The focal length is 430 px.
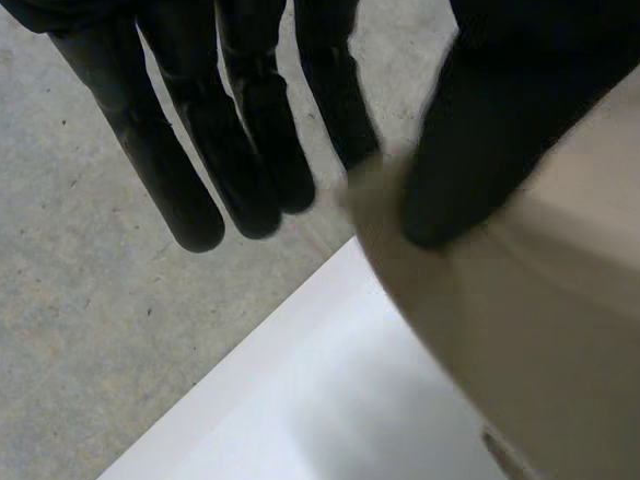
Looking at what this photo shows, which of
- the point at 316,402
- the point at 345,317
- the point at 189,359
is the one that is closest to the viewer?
the point at 316,402

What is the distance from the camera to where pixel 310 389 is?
1.077ft

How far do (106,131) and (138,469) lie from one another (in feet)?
1.170

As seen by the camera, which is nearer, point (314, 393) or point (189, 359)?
point (314, 393)

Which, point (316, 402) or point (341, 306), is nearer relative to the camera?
point (316, 402)

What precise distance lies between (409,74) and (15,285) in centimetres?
55.1

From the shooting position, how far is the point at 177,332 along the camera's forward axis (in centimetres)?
49.4

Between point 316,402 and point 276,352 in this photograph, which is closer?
point 316,402

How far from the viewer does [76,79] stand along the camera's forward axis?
46.9 cm

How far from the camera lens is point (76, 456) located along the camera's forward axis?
456mm

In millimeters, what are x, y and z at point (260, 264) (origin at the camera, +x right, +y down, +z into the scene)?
(-73, 30, 528)

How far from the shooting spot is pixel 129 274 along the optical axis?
1.572ft

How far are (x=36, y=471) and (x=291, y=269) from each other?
1.149 feet

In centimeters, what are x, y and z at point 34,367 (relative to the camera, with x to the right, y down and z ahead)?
(-30.3, 13.6, 44.6)

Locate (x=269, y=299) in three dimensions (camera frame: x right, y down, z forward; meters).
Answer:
(-0.062, 0.073, 0.529)

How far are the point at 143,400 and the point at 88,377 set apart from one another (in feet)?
0.214

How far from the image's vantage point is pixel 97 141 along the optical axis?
47.4cm

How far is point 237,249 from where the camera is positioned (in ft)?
1.705

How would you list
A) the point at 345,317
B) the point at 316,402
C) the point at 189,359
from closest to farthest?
the point at 316,402
the point at 345,317
the point at 189,359

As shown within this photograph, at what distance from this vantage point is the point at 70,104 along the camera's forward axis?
1.528 ft

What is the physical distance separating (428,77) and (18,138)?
51.8 centimetres

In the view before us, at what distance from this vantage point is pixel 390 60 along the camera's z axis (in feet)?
1.954

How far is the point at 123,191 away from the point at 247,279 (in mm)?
174
